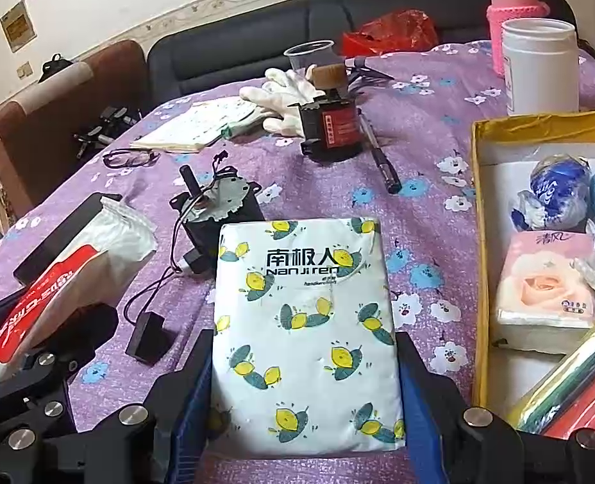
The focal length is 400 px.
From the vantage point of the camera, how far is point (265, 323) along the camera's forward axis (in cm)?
10.8

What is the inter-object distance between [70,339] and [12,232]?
19.49 inches

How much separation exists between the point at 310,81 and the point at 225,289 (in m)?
0.45

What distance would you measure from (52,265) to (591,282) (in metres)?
0.26

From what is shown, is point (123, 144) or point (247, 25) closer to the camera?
point (123, 144)

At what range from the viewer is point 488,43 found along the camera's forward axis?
565 millimetres

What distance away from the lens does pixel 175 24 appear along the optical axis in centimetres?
172.2

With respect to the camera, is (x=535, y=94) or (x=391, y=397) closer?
(x=391, y=397)

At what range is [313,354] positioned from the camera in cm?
10.2

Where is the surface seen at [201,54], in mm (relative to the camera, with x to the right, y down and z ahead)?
(-432, -831, 1581)

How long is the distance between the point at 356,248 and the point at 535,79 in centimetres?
33.3

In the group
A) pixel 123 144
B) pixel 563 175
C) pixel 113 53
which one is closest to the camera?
pixel 563 175

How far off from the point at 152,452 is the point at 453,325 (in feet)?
0.58

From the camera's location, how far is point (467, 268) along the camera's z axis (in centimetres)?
23.9

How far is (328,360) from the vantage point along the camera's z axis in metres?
0.10

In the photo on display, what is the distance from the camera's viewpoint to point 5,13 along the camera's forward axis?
1.75 metres

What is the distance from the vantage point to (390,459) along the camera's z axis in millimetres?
159

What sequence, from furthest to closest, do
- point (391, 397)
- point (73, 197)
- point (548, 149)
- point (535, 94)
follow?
point (73, 197)
point (535, 94)
point (548, 149)
point (391, 397)

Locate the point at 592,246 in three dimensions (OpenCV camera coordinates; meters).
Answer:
(0.164, 0.003, 0.174)

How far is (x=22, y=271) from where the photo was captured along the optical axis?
0.39 m

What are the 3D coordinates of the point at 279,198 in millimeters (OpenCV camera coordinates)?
(-16, -39, 350)

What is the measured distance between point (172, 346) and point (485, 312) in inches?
7.74

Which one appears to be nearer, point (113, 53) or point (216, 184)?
point (216, 184)
